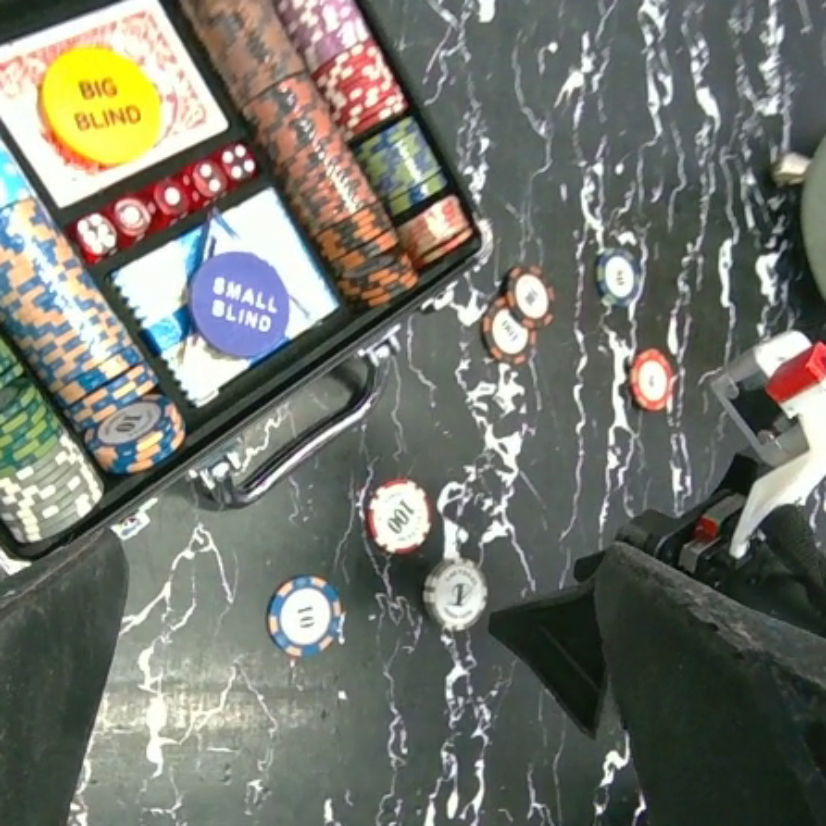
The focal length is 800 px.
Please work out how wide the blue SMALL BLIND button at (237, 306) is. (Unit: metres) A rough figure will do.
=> 0.05 m, roughly.
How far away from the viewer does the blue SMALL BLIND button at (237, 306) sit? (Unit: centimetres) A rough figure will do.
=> Around 35 cm.
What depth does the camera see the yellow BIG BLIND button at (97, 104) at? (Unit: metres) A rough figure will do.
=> Roughly 0.33 m.
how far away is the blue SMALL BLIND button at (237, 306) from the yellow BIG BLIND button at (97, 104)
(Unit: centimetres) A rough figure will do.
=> roughly 10 cm
